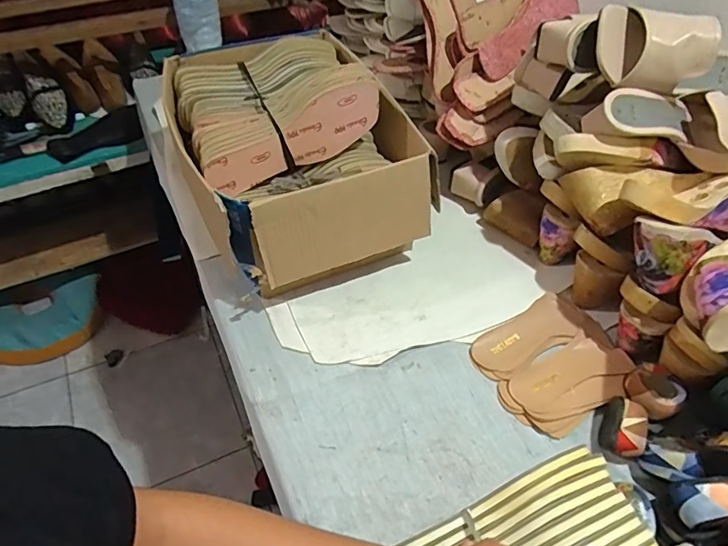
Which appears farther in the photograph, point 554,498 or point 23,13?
point 23,13

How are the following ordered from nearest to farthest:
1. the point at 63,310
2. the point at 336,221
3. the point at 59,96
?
the point at 336,221 → the point at 59,96 → the point at 63,310

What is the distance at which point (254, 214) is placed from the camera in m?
0.563

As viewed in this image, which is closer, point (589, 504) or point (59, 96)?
point (589, 504)

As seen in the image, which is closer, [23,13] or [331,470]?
[331,470]

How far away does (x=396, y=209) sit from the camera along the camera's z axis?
25.01 inches

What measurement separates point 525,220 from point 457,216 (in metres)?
0.103

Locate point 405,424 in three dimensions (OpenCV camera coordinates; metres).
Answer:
(0.048, 0.177, 0.597)

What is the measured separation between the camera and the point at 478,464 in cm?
57.1

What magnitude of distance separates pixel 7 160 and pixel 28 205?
631 millimetres

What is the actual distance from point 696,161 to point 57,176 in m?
1.116

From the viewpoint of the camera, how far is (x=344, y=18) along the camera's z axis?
103.5cm

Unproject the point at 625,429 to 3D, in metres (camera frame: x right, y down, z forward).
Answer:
(0.287, 0.172, 0.557)

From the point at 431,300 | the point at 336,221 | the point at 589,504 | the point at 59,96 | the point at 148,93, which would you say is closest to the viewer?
the point at 589,504

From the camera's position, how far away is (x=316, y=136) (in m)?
0.659

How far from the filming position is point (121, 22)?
1.030 meters

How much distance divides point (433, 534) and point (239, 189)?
456 millimetres

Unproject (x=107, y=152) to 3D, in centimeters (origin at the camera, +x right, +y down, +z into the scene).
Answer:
(-54.2, -25.5, 107.7)

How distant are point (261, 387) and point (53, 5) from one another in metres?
0.969

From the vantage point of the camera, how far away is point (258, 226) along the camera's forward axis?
1.876ft

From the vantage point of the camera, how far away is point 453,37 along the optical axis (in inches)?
29.78

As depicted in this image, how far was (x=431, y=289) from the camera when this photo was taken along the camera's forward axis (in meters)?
0.716

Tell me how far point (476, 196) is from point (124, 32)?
2.675 feet
